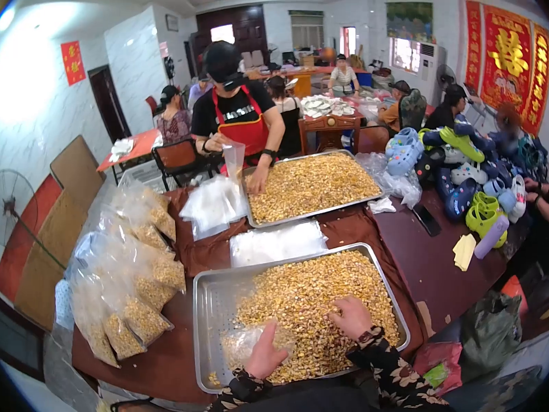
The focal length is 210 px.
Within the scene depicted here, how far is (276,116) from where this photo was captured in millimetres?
913

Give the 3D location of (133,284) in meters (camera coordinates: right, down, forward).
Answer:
(-0.469, 0.267, 0.556)

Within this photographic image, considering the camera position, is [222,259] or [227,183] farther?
[227,183]

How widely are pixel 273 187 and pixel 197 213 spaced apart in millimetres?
348

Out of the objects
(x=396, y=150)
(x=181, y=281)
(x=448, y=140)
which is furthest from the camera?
(x=396, y=150)

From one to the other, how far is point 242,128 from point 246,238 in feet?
1.66

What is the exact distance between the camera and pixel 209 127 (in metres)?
0.91

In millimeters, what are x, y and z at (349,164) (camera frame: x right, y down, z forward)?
(333, -181, 885)

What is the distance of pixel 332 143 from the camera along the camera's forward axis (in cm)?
144.9

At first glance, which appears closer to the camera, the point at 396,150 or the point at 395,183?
the point at 395,183

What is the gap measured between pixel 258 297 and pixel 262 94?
0.86 meters

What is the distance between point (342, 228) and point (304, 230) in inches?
5.91

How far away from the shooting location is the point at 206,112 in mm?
889

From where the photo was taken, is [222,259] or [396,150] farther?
[396,150]

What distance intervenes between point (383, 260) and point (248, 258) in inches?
18.16

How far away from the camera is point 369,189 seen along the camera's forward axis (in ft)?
2.81

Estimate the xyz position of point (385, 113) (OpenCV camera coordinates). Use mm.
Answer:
(1313, -1072, 2074)

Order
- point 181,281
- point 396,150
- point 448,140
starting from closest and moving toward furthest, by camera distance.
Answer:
point 181,281 < point 448,140 < point 396,150

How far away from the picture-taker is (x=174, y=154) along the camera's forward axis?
1.83 metres

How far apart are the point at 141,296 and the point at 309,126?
1.30 m

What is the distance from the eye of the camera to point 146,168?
7.365 feet

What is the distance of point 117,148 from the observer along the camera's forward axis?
2.28 meters

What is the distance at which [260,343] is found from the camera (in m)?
0.37
